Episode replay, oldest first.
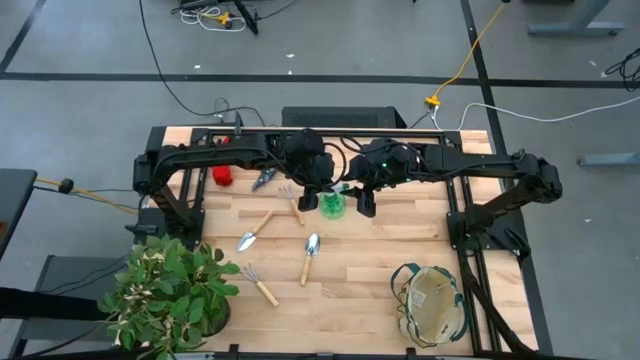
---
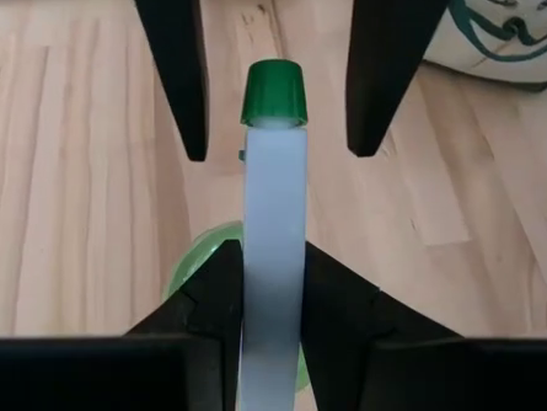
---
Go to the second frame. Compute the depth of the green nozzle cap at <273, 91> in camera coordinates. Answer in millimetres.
88 millimetres
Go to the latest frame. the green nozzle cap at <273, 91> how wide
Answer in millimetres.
13 millimetres
